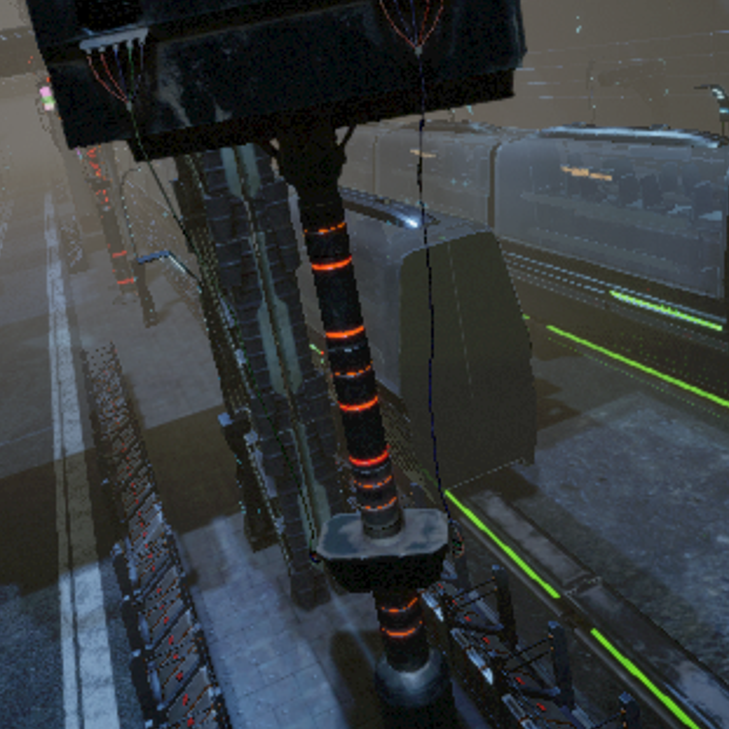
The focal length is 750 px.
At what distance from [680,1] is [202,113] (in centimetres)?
3719

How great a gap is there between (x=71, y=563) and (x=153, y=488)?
1.96 m

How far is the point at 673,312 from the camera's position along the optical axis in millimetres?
16534

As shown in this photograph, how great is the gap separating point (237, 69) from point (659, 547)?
506 inches

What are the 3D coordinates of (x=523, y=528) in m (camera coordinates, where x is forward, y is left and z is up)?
(14.16, -2.76, -2.72)

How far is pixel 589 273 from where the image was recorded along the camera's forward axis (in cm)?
1871

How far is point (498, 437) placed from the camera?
1496cm

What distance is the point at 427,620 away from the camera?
11530 mm

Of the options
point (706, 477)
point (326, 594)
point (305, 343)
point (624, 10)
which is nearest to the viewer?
point (305, 343)

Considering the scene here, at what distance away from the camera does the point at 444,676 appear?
5.92 metres

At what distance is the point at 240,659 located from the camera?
39.3 ft

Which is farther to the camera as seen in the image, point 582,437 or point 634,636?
point 582,437

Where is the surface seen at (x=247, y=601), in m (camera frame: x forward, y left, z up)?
(13.09, 1.95, -3.70)

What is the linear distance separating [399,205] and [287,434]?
5.55 m

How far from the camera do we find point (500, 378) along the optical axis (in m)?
14.6

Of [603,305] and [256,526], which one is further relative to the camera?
[603,305]

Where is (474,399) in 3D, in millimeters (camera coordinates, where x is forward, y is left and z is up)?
(14476, -2020, -523)

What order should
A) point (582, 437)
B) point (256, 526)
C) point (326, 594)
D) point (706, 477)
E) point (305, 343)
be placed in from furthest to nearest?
point (582, 437) → point (706, 477) → point (256, 526) → point (326, 594) → point (305, 343)

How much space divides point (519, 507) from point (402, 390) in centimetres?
399

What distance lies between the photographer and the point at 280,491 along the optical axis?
11846 millimetres

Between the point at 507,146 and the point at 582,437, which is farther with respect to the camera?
the point at 507,146

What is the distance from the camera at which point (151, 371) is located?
22978 millimetres

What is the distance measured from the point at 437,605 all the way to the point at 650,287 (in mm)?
9301
